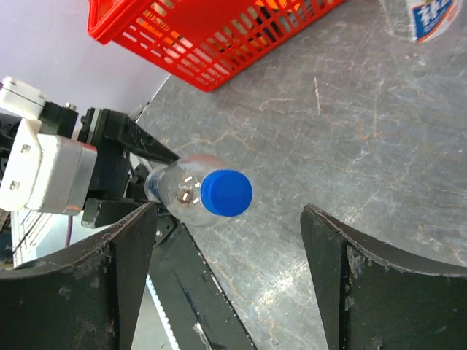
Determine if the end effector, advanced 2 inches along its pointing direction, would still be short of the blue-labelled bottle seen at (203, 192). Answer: no
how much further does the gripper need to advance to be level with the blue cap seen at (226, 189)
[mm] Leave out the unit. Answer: 24
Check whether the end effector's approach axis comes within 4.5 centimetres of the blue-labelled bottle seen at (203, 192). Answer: yes
